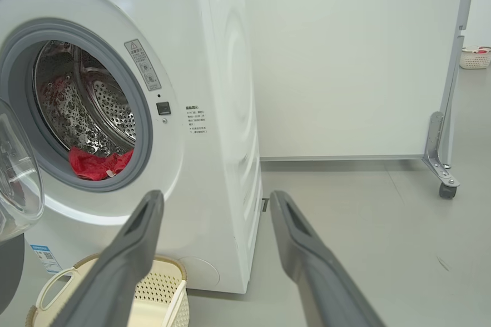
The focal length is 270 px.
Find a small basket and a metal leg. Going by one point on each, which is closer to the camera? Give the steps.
Small basket: at (476, 55), depth ≈ 190.9 cm
Metal leg: at (449, 184), depth ≈ 77.9 cm
Depths: 77.9 < 190.9
Answer: metal leg
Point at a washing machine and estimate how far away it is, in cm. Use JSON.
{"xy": [120, 42], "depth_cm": 40.7}
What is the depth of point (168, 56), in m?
0.388
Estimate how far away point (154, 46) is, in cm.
38.4
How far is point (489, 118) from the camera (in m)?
1.226
